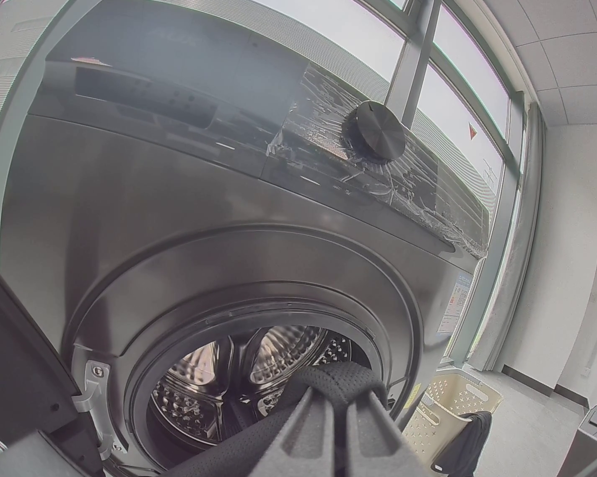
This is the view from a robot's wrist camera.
The spot at pixel [363, 276] sits deeper in the scene than the spot at pixel [189, 176], by 2.7 inches.
The vector from the spot at pixel [195, 330] to the spot at pixel [363, 276] has a length of 6.4 inches.
Checking the spot at pixel [462, 257] against the spot at pixel [289, 209], the farther from the camera turns out to be the spot at pixel [462, 257].
